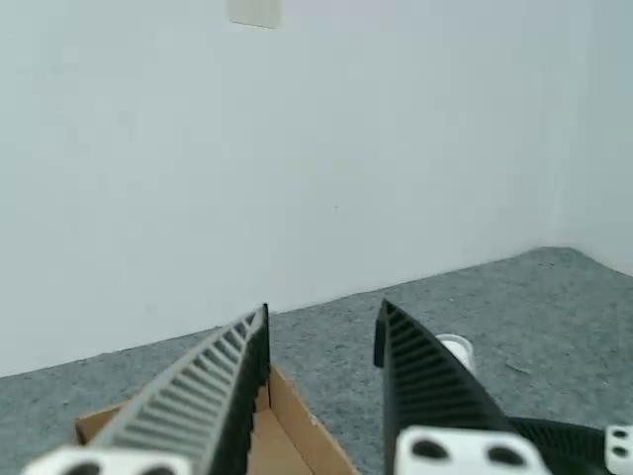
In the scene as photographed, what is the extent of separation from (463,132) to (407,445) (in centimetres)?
67.2

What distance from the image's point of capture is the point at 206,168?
53.6cm

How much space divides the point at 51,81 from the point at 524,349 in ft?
2.000

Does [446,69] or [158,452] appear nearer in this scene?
[158,452]

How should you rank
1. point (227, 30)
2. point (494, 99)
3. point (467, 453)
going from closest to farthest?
point (467, 453), point (227, 30), point (494, 99)

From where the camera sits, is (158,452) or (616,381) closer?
(158,452)

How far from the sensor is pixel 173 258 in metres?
0.565

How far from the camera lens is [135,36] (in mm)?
459

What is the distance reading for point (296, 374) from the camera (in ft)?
1.680

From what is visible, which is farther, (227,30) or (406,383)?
(227,30)

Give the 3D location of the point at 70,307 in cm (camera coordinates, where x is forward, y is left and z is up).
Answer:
(53.6, 29.2, -7.5)

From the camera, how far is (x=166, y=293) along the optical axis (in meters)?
0.581

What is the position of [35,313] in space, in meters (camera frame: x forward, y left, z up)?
(0.521, 0.325, -0.080)

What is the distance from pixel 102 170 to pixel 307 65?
0.875 feet

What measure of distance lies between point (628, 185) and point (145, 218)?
715 mm

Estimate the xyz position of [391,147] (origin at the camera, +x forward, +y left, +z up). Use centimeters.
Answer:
(63.8, -10.8, 13.8)

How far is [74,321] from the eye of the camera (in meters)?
0.545

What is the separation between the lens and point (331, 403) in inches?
18.63

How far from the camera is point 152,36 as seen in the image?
0.465m

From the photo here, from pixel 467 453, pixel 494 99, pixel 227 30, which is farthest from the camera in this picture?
pixel 494 99

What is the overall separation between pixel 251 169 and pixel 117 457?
19.95 inches

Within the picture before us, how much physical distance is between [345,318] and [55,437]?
359 millimetres

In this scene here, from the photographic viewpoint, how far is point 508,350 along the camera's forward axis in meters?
0.561
